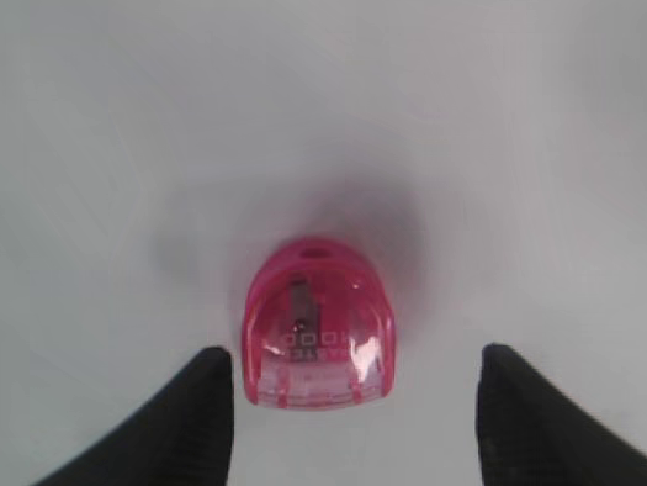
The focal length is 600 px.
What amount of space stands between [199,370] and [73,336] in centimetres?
6.1

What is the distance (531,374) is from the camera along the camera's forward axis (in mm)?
103

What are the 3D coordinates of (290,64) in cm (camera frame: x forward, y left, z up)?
(13.6, 0.7, 4.0)

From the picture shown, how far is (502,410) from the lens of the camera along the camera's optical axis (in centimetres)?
10.2

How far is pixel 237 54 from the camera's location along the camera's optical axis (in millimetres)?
135

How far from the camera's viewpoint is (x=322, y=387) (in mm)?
144

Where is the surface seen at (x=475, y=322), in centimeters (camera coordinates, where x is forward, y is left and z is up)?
(15.9, -4.0, -2.1)

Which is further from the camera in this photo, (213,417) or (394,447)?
(394,447)

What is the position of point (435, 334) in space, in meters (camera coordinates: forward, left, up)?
(0.159, -0.030, -0.024)

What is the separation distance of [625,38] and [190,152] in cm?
10.5

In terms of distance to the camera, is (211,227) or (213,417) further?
(211,227)

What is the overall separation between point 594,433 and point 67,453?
13.3cm

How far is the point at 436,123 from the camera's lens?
0.14 metres

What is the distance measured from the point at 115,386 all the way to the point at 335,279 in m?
0.07

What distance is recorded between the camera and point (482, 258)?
15.3 centimetres

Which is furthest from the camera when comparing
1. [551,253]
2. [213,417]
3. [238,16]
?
[551,253]

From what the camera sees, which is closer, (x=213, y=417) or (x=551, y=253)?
(x=213, y=417)

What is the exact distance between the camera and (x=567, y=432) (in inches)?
3.33

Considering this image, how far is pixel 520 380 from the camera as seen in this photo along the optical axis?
0.329ft

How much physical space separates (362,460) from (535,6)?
0.12 metres

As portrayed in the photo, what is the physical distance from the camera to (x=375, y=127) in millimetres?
142

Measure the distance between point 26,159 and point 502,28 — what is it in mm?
111

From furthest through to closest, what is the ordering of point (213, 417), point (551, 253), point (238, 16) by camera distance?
point (551, 253) → point (238, 16) → point (213, 417)
